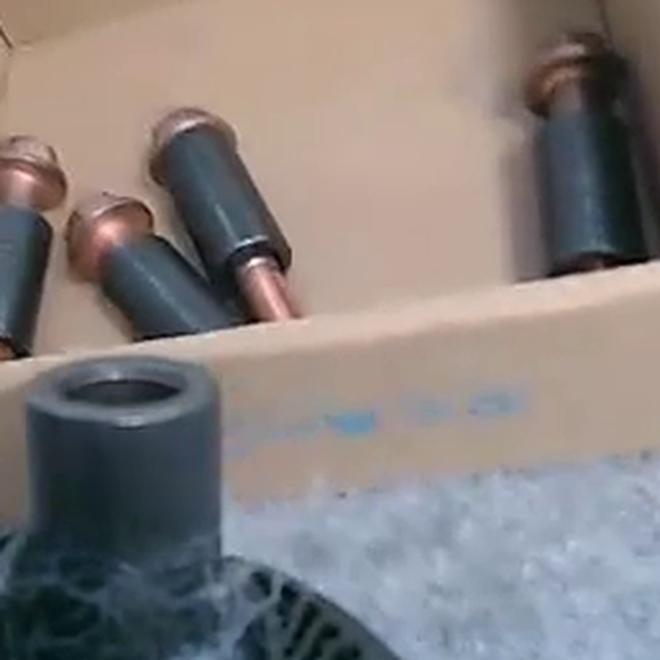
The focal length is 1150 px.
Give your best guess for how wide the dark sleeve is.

1.6 cm

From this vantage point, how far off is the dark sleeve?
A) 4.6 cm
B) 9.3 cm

B

